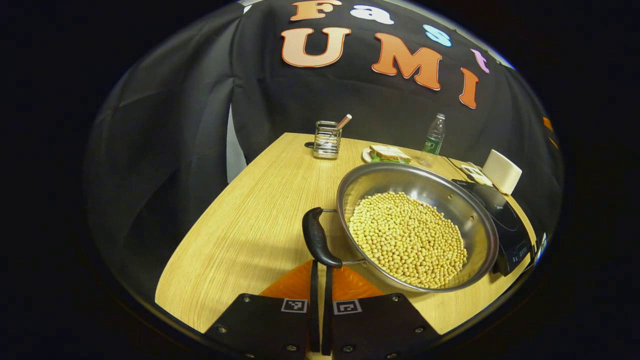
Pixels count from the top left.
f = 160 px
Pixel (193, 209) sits 53.6 cm from the camera.
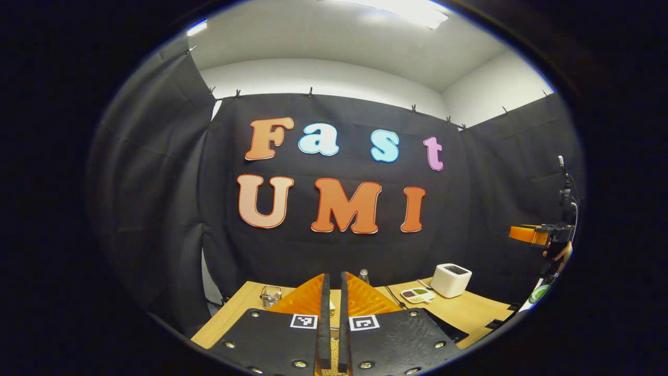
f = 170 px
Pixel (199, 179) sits 74.3 cm from the camera.
